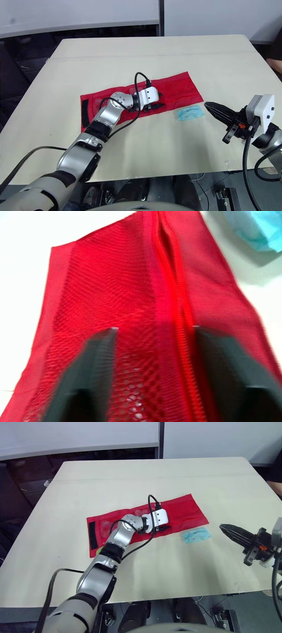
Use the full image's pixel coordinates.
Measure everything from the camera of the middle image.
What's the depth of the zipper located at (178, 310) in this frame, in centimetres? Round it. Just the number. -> 10
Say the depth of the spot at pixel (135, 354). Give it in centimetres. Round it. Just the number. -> 10
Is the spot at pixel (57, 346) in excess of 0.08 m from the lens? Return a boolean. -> true
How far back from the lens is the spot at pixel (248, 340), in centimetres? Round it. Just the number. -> 9
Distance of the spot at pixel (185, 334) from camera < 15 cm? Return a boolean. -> true
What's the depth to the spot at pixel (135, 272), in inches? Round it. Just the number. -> 5
